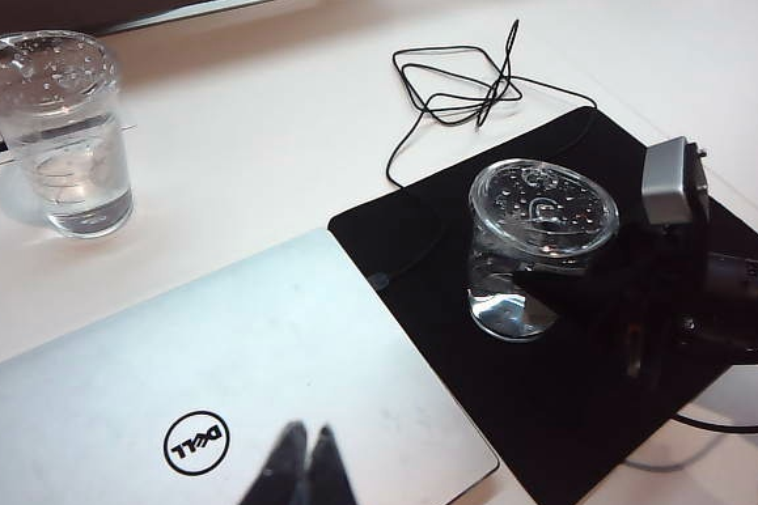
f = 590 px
Input: Project the fingertip-to-closed Dell laptop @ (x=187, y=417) vector onto the approach axis: how long is it? Measure in inches. Round it.
Output: Around 8 in forward.
Input: In this picture, the closed Dell laptop is left of the gripper or right?
Output: Confirmed: left.
